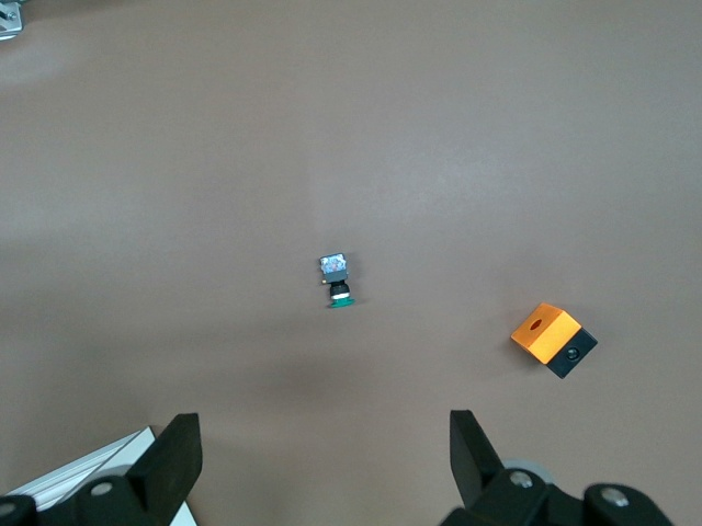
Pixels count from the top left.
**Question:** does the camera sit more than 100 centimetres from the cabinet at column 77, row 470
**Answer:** no

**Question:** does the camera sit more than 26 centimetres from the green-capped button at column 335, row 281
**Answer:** yes

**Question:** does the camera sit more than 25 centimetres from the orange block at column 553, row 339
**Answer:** yes

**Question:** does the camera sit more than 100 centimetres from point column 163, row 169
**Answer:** no

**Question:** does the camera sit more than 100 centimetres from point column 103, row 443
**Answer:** no

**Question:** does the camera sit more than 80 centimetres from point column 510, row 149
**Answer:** no

